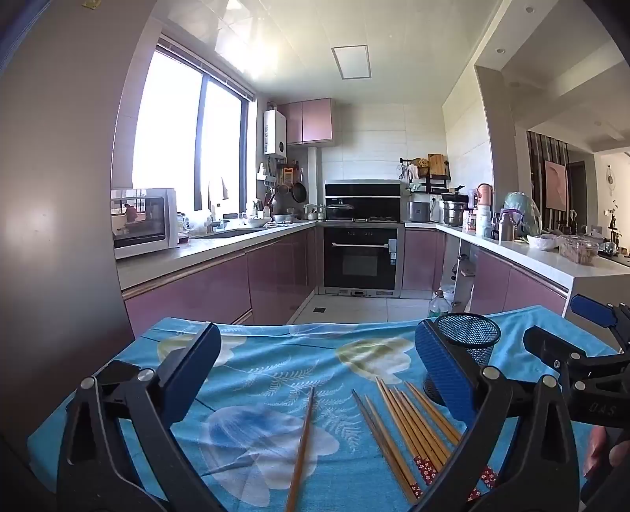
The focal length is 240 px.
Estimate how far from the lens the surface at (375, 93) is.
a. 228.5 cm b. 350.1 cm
a. 228.5 cm
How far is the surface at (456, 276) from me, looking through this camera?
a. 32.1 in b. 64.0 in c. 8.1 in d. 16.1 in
b. 64.0 in
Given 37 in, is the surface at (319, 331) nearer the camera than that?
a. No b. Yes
b. Yes
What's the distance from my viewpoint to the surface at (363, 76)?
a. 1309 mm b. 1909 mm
b. 1909 mm
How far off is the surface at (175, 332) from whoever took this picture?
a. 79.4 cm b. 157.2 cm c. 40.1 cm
c. 40.1 cm
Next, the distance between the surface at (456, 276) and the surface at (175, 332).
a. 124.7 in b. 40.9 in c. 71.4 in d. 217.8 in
c. 71.4 in
